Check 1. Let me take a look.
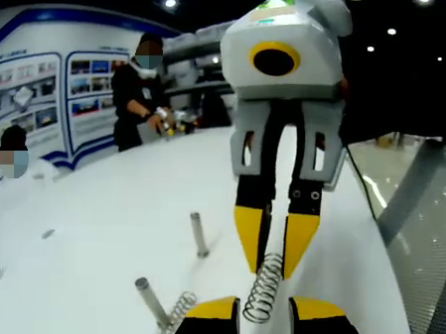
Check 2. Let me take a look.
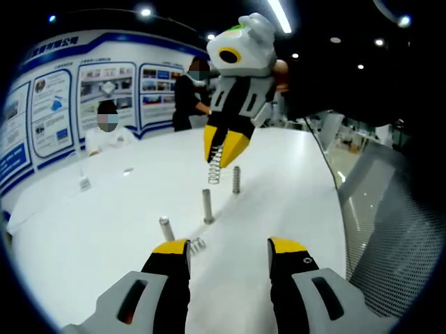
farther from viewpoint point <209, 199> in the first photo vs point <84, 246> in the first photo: point <209, 199> in the first photo
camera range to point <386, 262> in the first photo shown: 0.174m
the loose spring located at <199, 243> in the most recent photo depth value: 0.183m
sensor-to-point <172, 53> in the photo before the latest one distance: 2.488m
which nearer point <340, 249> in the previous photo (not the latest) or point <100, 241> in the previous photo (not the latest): point <340, 249> in the previous photo (not the latest)
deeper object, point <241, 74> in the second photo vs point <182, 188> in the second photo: point <182, 188> in the second photo
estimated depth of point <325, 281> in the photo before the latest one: 0.173m
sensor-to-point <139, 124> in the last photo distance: 1.884m
